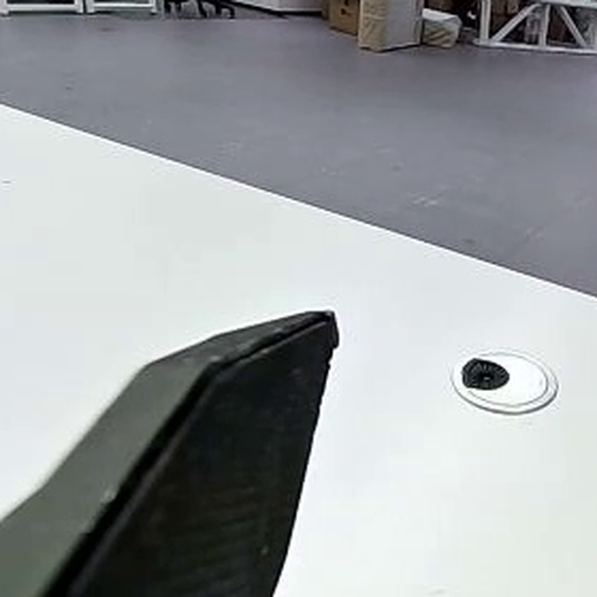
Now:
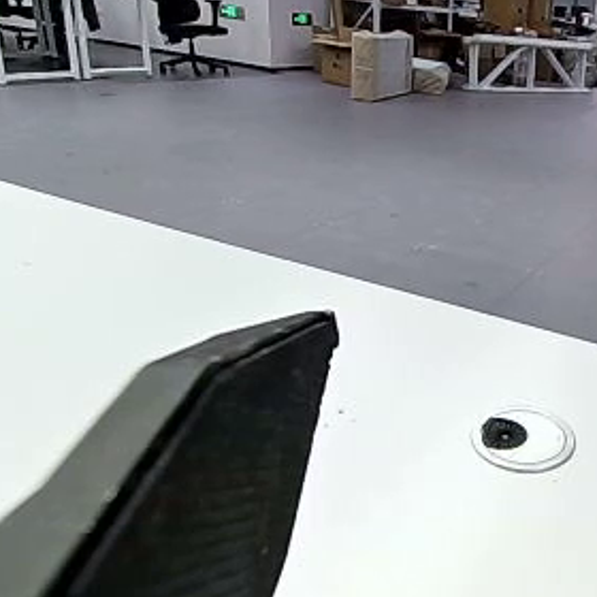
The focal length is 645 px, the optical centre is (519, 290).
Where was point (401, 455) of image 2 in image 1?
[384, 392]
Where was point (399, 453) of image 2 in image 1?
[382, 390]
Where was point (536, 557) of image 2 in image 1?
[513, 497]
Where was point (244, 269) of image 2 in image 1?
[235, 204]
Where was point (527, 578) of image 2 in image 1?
[503, 516]
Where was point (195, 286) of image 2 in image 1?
[184, 217]
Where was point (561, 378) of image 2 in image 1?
[551, 327]
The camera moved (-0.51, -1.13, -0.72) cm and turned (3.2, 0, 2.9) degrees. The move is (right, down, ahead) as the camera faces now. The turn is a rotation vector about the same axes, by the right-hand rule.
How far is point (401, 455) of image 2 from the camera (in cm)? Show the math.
Same point in image 1: (384, 392)
Lens distortion: small
Without the rotation = (384, 392) rotated by (-3.2, 0, -2.9) degrees = (389, 436)
Parallax in y = 436 - 455 = -19 px
Pixels from centre = 436 - 290 = 146 px
Depth = (focal length · move down - pixels from centre · move ahead) / parallax = (645 · (-1.13) - 146 · (-0.72)) / (-19) = (-728.85 - (-105.12)) / (-19) = -623.73 / (-19) = 32.8 cm
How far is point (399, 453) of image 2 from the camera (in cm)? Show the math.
Same point in image 1: (382, 390)
Lens distortion: small
Without the rotation = (382, 390) rotated by (-3.2, 0, -2.9) degrees = (387, 434)
Parallax in y = 434 - 453 = -19 px
Pixels from centre = 434 - 290 = 144 px
Depth = (focal length · move down - pixels from centre · move ahead) / parallax = (645 · (-1.13) - 144 · (-0.72)) / (-19) = (-728.85 - (-103.68)) / (-19) = -625.17 / (-19) = 32.9 cm
